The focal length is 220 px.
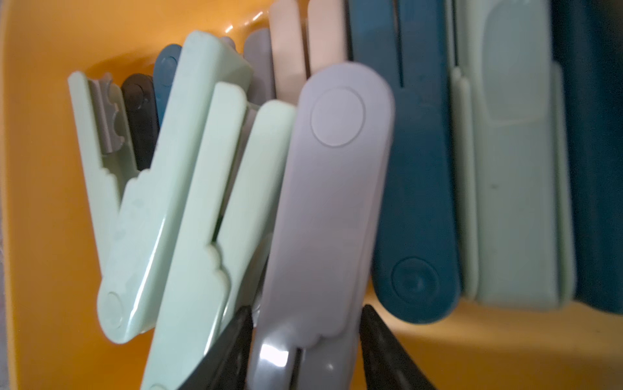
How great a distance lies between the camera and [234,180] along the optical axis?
0.286ft

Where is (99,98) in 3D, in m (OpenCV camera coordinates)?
(-0.118, -0.050, 0.123)

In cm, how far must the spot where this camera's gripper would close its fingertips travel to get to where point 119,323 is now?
8.9

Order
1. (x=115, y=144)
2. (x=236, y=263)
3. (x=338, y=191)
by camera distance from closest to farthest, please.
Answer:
1. (x=338, y=191)
2. (x=236, y=263)
3. (x=115, y=144)

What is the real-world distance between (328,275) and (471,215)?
0.168 feet

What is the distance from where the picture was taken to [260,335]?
0.07 metres

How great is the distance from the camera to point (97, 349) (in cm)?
12.8

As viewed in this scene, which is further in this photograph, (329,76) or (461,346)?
(461,346)

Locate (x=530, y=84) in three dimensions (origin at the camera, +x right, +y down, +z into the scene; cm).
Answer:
(6.5, -3.0, 6.4)

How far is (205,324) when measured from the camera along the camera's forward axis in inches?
3.35

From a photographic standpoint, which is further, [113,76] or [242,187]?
[113,76]

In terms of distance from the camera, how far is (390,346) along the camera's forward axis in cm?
7.0

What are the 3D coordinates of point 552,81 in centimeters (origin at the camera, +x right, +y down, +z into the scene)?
(7.2, -3.0, 6.3)

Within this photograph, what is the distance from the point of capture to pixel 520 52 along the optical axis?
64 mm

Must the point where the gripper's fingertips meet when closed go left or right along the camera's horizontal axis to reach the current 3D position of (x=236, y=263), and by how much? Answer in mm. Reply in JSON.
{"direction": "left", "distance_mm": 28}

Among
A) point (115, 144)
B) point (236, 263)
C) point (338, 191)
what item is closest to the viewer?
point (338, 191)

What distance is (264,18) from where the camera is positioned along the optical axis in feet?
0.42

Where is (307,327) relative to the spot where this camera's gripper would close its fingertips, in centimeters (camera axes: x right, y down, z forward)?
(-0.1, -1.3, -2.8)

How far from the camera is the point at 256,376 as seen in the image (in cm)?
7.3

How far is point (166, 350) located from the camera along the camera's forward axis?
0.09 metres

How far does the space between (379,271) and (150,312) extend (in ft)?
0.35

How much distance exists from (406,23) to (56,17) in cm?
17.6

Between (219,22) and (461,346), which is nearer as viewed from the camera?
(461,346)

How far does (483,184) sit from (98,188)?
6.87 inches

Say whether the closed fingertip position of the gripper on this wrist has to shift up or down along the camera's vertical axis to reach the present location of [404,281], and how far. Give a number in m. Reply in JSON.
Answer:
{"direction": "up", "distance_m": 0.021}

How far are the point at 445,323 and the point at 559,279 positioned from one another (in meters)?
0.05
